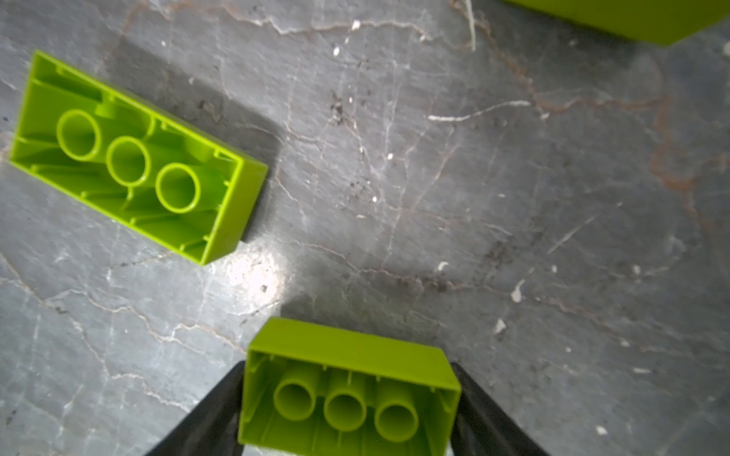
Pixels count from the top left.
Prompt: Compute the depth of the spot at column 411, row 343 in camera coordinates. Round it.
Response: Approx. 9 cm.

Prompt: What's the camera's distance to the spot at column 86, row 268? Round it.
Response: Approx. 10 cm.

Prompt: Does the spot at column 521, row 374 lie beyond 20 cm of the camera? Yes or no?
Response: No.

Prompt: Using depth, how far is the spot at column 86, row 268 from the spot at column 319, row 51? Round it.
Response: Approx. 12 cm.

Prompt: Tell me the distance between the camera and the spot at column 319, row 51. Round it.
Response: Approx. 9 cm.

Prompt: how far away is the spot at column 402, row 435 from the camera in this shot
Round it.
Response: Approx. 8 cm.

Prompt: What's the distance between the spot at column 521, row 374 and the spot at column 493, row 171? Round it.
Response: Approx. 7 cm.

